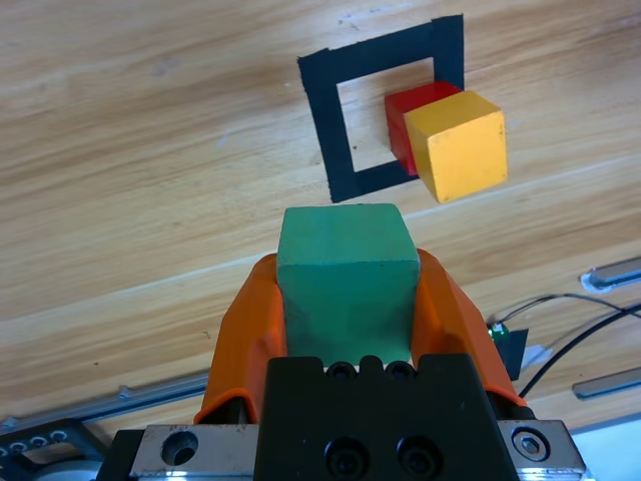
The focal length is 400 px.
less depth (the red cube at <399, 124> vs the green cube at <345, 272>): green cube
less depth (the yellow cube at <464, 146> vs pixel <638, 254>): yellow cube at <464, 146>
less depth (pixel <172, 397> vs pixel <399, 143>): pixel <399, 143>
